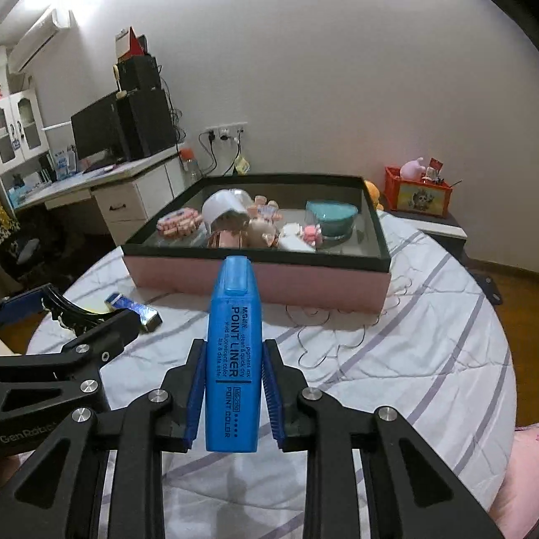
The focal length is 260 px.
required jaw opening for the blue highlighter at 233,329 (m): 0.024
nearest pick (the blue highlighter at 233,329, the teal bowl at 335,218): blue highlighter
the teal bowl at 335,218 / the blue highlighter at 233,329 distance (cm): 23.5
